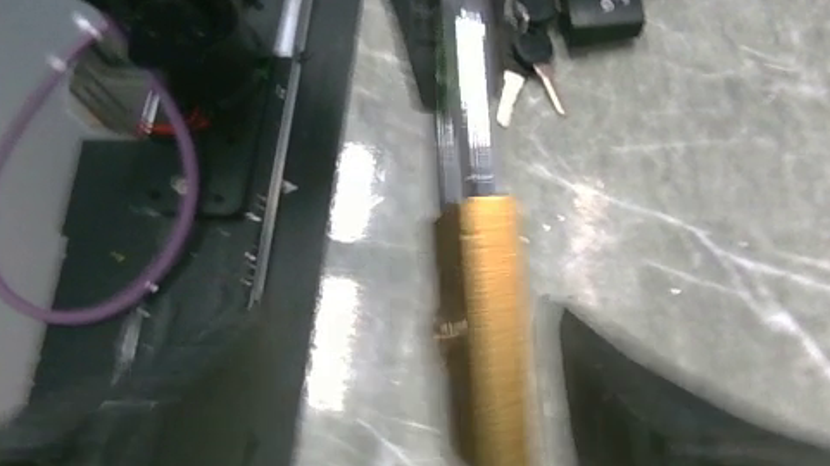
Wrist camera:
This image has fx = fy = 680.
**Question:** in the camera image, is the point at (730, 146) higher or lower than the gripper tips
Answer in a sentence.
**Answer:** In the camera image, the point at (730, 146) appears higher than the gripper tips.

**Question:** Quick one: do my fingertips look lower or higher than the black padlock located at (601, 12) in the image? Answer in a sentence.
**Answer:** In the image, the fingertips appear lower than the black padlock located at (601, 12).

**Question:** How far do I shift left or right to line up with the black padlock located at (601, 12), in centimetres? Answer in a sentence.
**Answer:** Seen from the wrist camera, the black padlock located at (601, 12) is offset from the fingertips by 10.8 cm to the right.

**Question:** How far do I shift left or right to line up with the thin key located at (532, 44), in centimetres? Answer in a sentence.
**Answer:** Seen from the wrist camera, the thin key located at (532, 44) is offset from the fingertips by 6.7 cm to the right.

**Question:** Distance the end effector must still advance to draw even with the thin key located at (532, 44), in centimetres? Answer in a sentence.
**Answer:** The approach-axis offset between the TCP and the thin key located at (532, 44) is 28.8 cm.

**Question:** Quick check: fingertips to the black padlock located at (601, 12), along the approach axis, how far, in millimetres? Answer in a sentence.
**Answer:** The remaining forward travel before the fingers are even with the black padlock located at (601, 12) is 293 mm.

